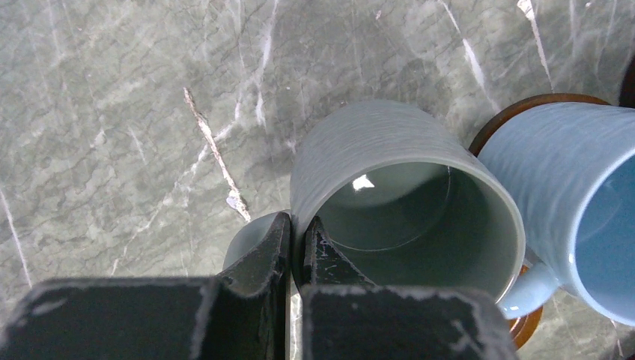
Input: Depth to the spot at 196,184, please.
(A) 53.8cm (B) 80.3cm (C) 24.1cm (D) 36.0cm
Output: C
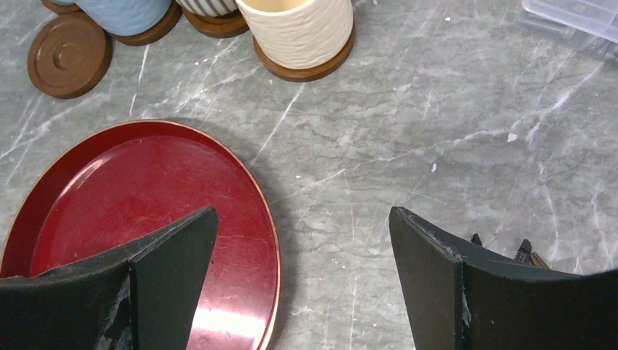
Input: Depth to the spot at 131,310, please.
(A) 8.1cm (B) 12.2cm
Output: A
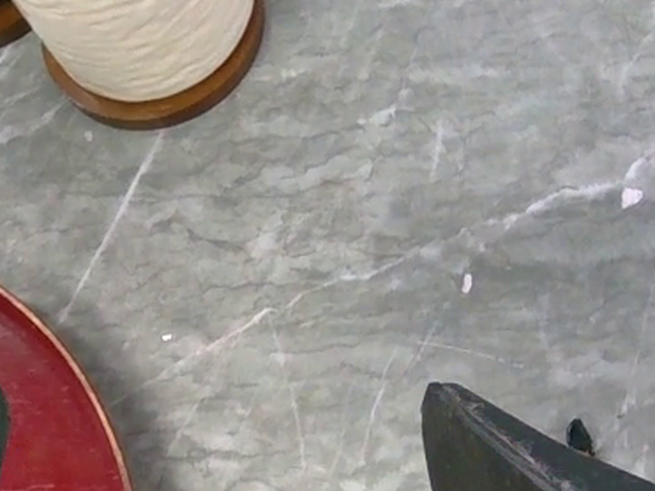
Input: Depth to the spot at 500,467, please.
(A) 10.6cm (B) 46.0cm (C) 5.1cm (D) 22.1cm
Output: A
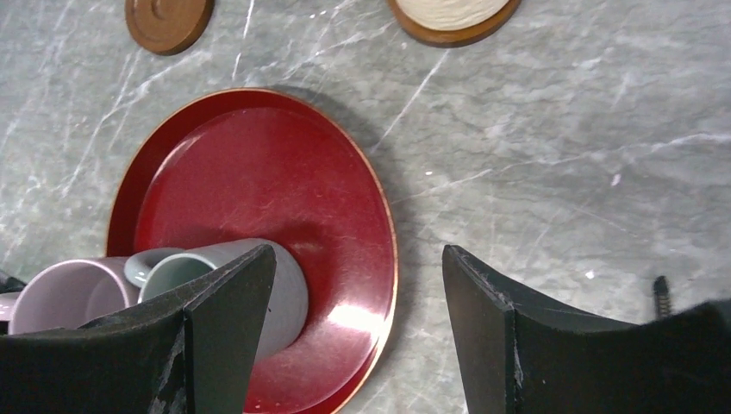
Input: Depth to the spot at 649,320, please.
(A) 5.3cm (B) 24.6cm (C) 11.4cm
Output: B
